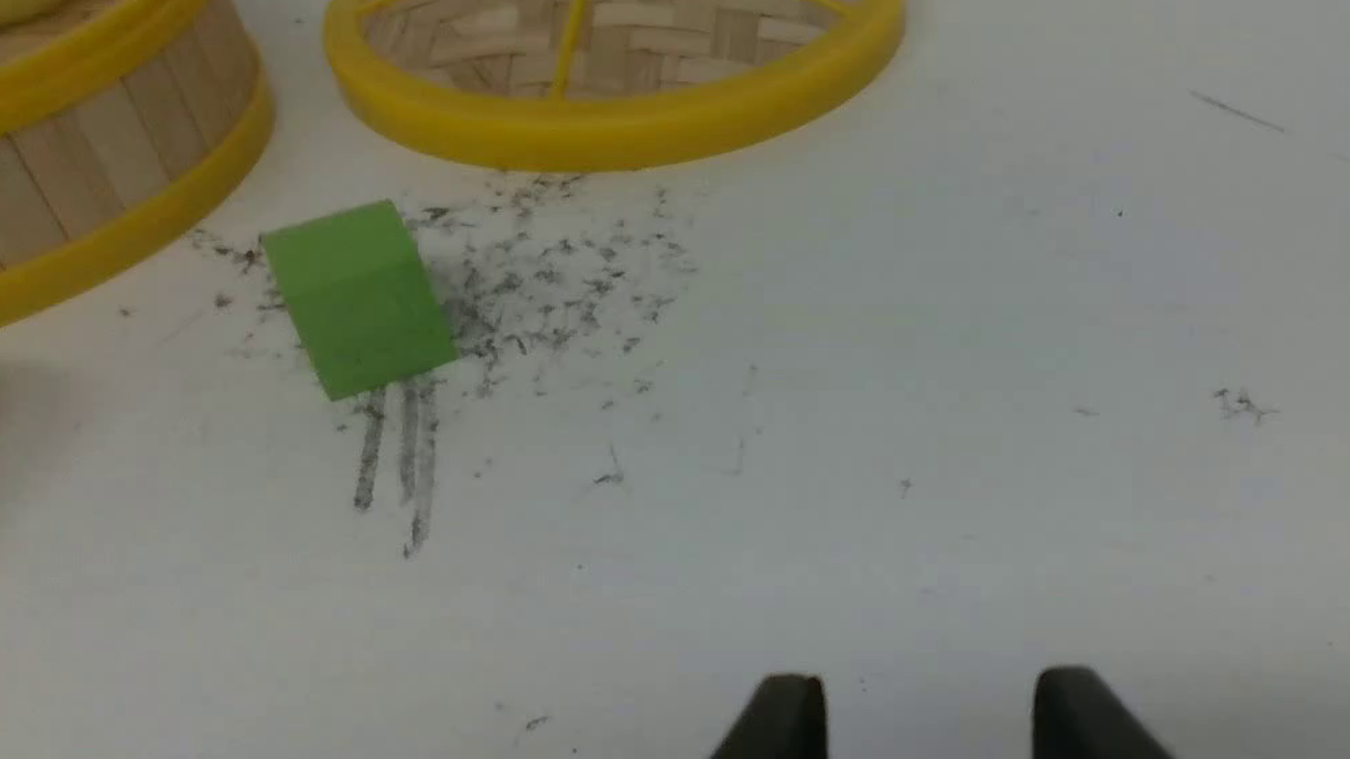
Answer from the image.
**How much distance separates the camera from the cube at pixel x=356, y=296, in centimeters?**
About 27.8 cm.

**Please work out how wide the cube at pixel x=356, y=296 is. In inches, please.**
Looks like 1.2 in.

